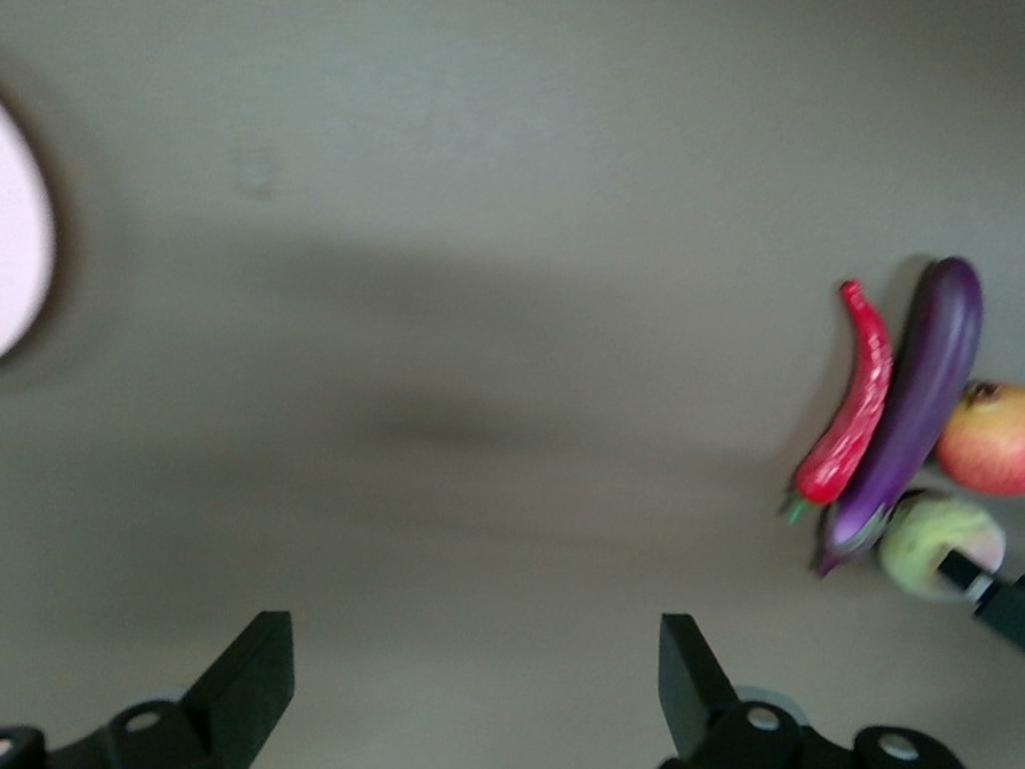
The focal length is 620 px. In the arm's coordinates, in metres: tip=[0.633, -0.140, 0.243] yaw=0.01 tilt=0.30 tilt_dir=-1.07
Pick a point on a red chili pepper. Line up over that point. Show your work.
Red chili pepper: at (827, 468)
Spot straight below the gripper: (443, 357)
Offset right in the picture ≈ 0.264 m
Offset up in the picture ≈ -0.093 m
Picture right, in the arm's axes = (cos(yaw), sin(yaw)) = (cos(0.01), sin(0.01)) = (1.000, 0.010)
Picture up, in the arm's axes = (-sin(yaw), cos(yaw)) = (-0.010, 1.000)
Move = offset right * picture right + offset up * picture up = 0.264 * (1.000, 0.010) + (-0.093) * (-0.010, 1.000) = (0.265, -0.090) m
New position = tip + move = (0.633, -0.140) + (0.265, -0.090) = (0.898, -0.230) m
Length of the move = sqrt(0.265^2 + (-0.090)^2) = 0.280 m
Lined up to begin with (within 0.02 m)? 0.280 >= 0.02, so no
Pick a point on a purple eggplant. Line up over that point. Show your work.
Purple eggplant: at (945, 321)
Spot straight below the gripper: (443, 357)
Offset right in the picture ≈ 0.332 m
Offset up in the picture ≈ 0.012 m
Picture right, in the arm's axes = (cos(yaw), sin(yaw)) = (cos(0.01), sin(0.01)) = (1.000, 0.010)
Picture up, in the arm's axes = (-sin(yaw), cos(yaw)) = (-0.010, 1.000)
Move = offset right * picture right + offset up * picture up = 0.332 * (1.000, 0.010) + 0.012 * (-0.010, 1.000) = (0.332, 0.015) m
New position = tip + move = (0.633, -0.140) + (0.332, 0.015) = (0.965, -0.125) m
Length of the move = sqrt(0.332^2 + 0.015^2) = 0.332 m
Lined up to begin with (within 0.02 m)? 0.332 >= 0.02, so no
